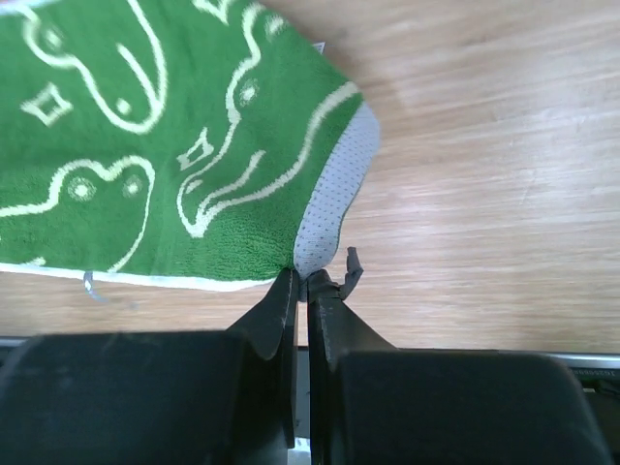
The z-distance from the camera to the point at x=316, y=69 is 23.1 cm.
The camera's distance to the point at x=552, y=93 comes out to 22.3 cm.
The z-distance from the camera to the point at x=509, y=271 is 26.8 cm.
The estimated distance from the point at x=509, y=271 to the point at x=432, y=202 is 7.3 cm.
The point at x=200, y=16 lies at a distance from the point at x=316, y=69 of about 10.6 cm.
Checking the point at x=327, y=349 against the point at x=200, y=16, the one with less depth is the point at x=327, y=349.
The segment joining the point at x=479, y=289 and the point at x=327, y=349 has a length of 24.2 cm.
The point at x=479, y=289 is at a depth of 28.0 cm.
